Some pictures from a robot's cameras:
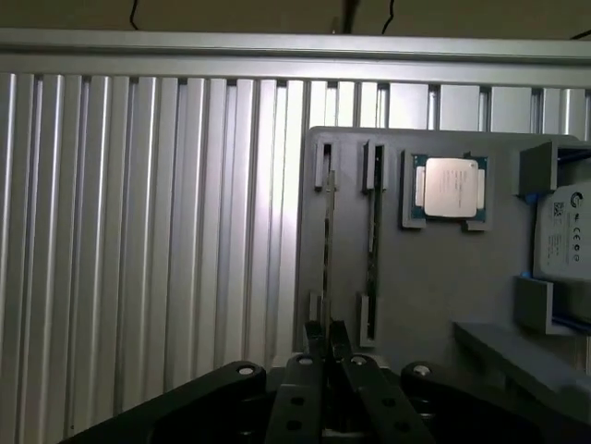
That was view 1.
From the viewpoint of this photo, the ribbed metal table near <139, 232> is 29.0 centimeters away.
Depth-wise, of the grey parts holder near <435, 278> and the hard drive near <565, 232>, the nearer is the hard drive.
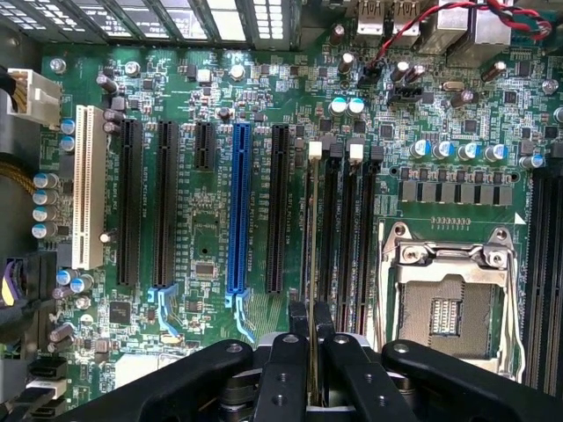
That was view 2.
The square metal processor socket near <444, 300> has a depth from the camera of 18.9 centimeters.
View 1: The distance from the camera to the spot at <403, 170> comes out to 26.4 centimeters.
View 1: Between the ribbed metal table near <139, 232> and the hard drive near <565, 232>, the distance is 30.5 centimeters.
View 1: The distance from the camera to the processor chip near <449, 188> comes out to 25.9 centimeters.
